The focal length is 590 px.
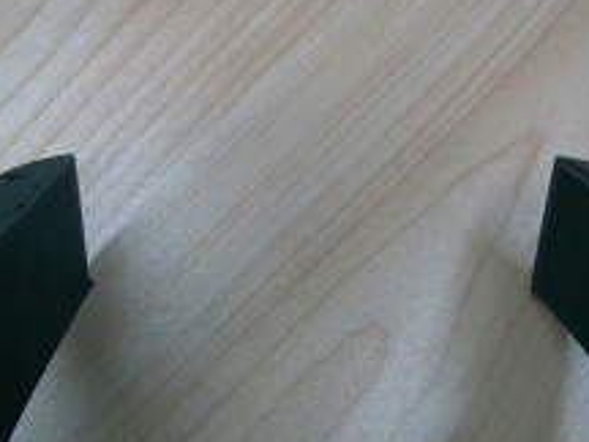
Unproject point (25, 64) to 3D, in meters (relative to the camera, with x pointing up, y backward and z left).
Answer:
(0.033, -0.119, 0.056)

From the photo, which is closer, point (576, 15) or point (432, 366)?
point (432, 366)

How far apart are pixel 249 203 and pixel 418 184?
32mm

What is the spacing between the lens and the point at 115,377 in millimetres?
97

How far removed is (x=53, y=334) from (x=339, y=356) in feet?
0.149

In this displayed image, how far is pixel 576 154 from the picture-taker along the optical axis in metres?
0.118

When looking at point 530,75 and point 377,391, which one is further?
point 530,75

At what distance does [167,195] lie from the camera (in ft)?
0.359

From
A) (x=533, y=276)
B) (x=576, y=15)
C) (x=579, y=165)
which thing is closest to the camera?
(x=579, y=165)

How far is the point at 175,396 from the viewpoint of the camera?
9.6 cm

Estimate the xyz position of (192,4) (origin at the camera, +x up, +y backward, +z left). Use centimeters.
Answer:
(4.8, -12.7, 2.3)

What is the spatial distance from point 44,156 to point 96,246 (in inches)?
0.88

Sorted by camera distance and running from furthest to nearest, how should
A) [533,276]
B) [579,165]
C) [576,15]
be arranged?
[576,15], [533,276], [579,165]

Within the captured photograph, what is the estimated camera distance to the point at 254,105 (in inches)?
4.64

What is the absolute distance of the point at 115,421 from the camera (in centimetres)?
9.4

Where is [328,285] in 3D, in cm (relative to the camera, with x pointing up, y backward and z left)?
(-1.1, -10.5, -0.6)

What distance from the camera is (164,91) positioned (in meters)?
0.118

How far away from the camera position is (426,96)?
121 mm

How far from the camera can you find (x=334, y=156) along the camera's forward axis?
0.114 m

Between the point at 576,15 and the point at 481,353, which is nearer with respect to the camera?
the point at 481,353

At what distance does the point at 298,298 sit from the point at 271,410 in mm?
19

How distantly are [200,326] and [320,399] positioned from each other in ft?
0.076

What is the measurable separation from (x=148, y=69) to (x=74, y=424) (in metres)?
0.069
